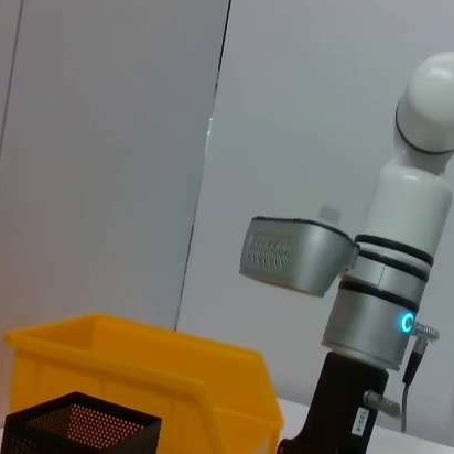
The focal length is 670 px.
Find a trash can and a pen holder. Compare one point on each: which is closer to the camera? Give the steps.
Trash can: at (141, 385), depth ≈ 52.3 cm
Pen holder: at (72, 450), depth ≈ 39.1 cm
Depths: 39.1 < 52.3
Closer: pen holder
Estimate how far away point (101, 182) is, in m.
0.740
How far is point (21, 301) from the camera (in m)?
0.654
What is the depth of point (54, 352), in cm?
54.2
